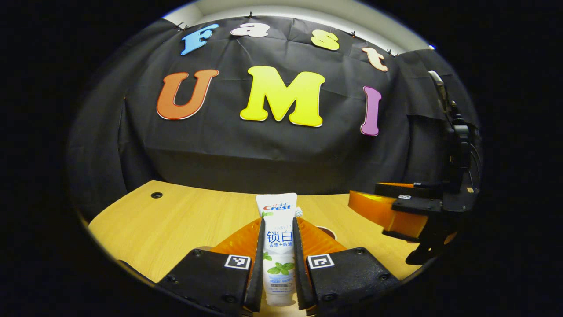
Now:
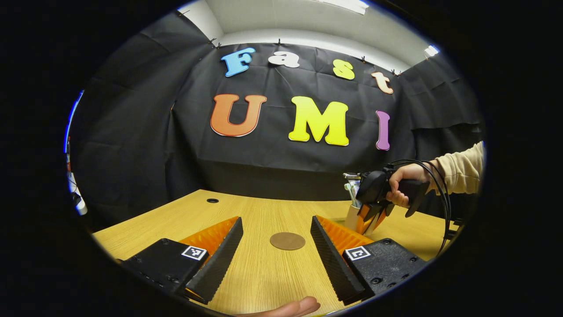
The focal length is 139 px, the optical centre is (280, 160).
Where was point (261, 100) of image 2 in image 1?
[212, 74]
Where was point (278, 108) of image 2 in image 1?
[231, 82]
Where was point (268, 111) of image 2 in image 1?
[219, 86]
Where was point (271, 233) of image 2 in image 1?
[191, 244]
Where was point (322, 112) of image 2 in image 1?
[287, 84]
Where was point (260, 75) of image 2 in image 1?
[217, 48]
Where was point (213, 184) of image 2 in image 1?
[164, 175]
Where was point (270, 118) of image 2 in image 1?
[220, 94]
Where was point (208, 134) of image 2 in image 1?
[154, 119]
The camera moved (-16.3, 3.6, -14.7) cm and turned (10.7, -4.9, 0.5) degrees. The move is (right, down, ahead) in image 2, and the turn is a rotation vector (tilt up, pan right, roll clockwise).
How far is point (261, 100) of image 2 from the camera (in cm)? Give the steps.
In image 1: (212, 74)
Lens distortion: too large to triangulate
Depth by eye ≈ 70.7 cm
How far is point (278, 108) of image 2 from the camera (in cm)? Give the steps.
In image 1: (231, 82)
Lens distortion: too large to triangulate
Depth by eye ≈ 72.2 cm
